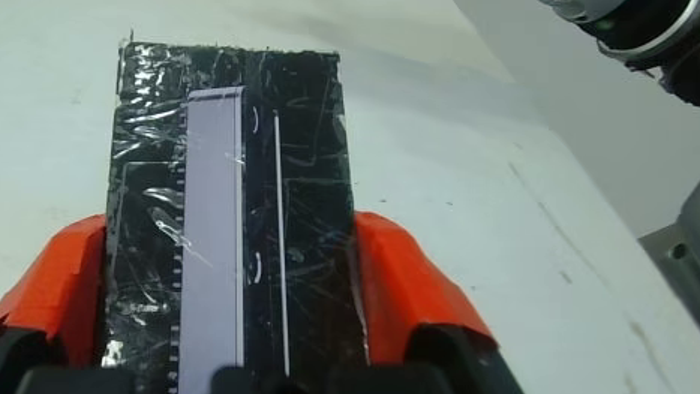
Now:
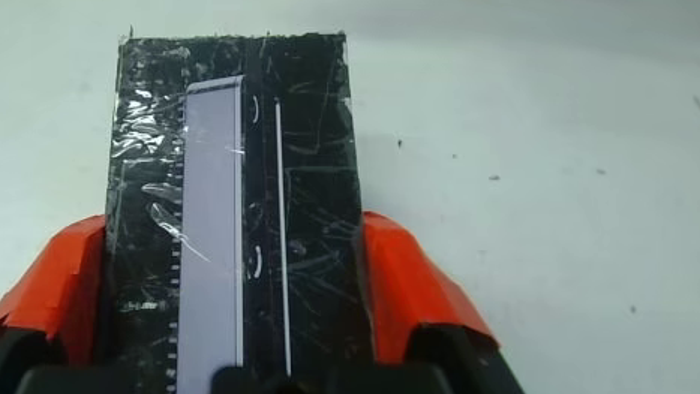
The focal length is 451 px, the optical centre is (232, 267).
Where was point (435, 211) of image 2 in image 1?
hidden
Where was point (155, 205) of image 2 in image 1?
moved
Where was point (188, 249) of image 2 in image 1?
moved
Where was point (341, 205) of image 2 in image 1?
moved
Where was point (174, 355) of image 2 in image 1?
moved
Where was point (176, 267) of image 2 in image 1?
moved
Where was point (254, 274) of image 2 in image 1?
moved
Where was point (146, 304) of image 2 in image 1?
moved
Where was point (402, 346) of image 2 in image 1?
on the gripper
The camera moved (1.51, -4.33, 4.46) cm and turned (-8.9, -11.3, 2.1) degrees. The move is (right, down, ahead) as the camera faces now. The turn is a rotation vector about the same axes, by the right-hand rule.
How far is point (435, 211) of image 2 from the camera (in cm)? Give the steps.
In image 1: hidden, so can't triangulate
Depth ~ 16.3 cm
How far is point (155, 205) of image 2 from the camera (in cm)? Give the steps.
In image 1: it moved, so can't triangulate
Depth ~ 11.5 cm
